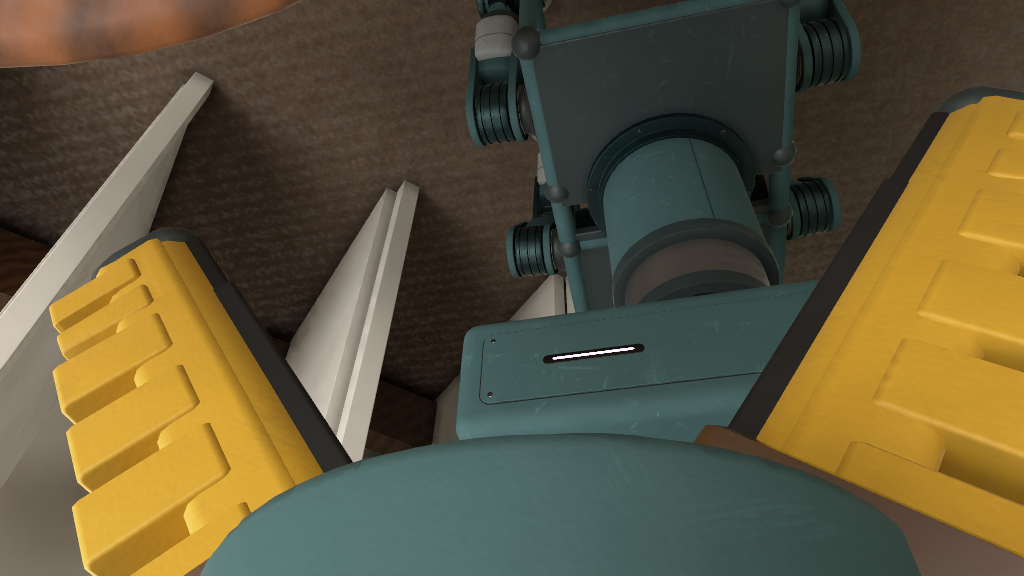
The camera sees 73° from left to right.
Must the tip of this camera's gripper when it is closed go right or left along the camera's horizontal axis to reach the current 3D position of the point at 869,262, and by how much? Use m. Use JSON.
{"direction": "right", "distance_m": 0.034}

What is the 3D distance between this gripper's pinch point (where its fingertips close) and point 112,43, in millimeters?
457

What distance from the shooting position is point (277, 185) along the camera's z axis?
144.9cm

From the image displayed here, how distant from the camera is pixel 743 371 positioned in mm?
429

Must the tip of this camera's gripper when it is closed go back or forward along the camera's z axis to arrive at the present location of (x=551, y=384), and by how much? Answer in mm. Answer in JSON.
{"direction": "forward", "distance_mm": 337}

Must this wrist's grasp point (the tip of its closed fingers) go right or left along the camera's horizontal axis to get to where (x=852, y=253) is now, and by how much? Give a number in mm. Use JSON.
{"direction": "right", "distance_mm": 33}

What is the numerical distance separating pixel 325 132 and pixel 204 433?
1364mm

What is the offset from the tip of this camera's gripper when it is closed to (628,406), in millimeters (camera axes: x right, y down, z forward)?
(66, 82, 314)

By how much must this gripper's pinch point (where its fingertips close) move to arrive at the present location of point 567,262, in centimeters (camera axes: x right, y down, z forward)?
(6.7, -2.6, 80.5)

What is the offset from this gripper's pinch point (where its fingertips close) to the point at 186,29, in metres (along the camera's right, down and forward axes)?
(-0.217, -0.159, 0.331)

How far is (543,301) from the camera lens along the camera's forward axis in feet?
5.147

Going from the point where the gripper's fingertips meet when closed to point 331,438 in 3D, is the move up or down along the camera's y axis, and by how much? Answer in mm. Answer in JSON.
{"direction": "down", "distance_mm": 25}

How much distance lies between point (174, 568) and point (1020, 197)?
0.096 m

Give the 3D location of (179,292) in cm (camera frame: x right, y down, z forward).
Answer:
(-4.8, 0.1, 10.0)

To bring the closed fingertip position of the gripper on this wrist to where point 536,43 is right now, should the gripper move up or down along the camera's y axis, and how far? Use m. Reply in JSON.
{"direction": "up", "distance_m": 0.244}

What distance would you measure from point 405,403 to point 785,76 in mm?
1344

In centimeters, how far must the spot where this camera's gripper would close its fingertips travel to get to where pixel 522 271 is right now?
89.9

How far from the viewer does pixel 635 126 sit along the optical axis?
77.4 centimetres

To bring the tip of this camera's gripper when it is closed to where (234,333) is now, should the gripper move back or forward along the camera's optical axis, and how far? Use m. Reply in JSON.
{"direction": "back", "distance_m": 0.025}

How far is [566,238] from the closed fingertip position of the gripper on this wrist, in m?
0.779
